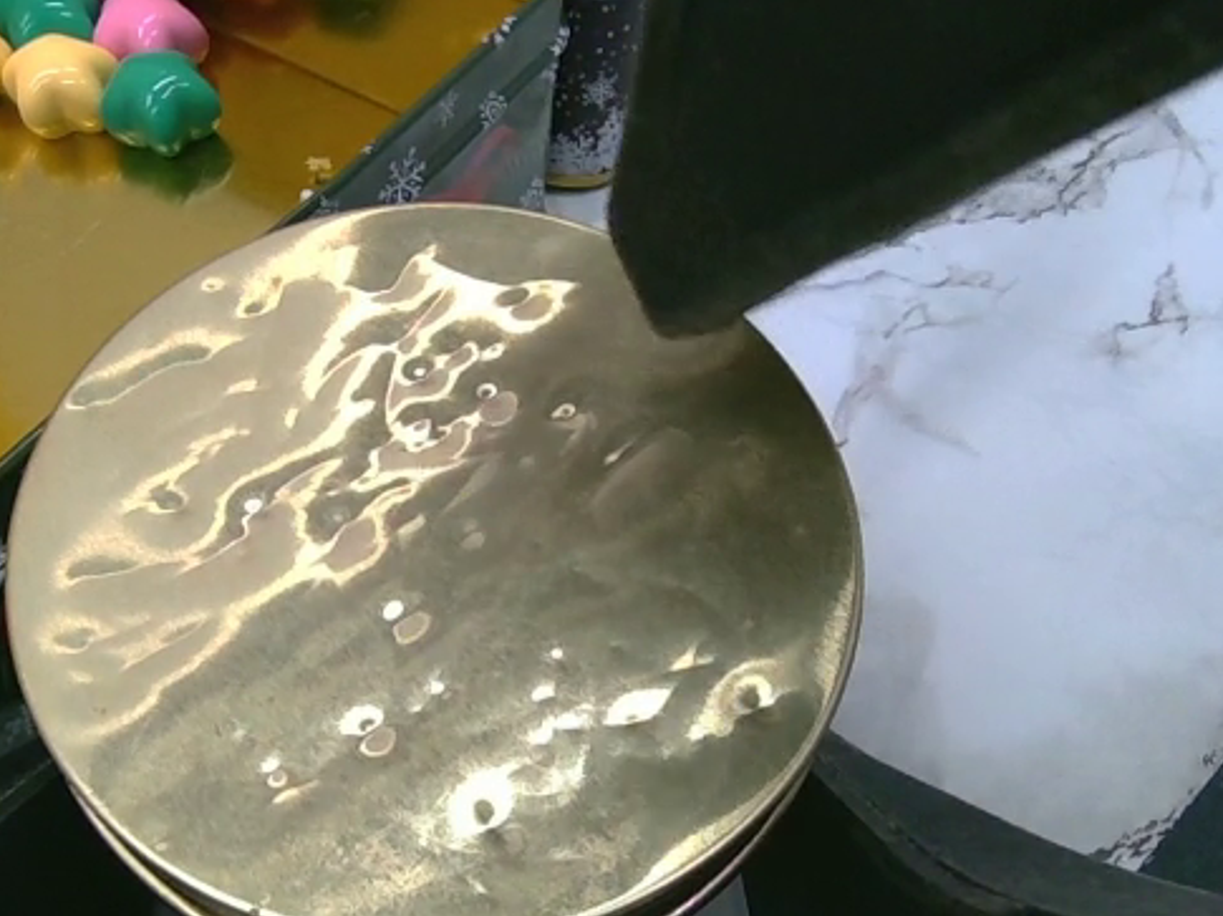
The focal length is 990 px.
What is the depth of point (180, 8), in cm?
21.5
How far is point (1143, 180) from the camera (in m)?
0.23
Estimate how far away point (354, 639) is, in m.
0.09
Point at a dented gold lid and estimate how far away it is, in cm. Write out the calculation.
Location: (440, 599)
Endpoints: (85, 376), (766, 809)
Apparent size = √((766 - 85)² + (809 - 376)²) = 807 px
True size ≈ 7.7 cm
Distance from the camera = focal length · true size / apparent size = 990 · 7.7 / 807 = 9.4 cm
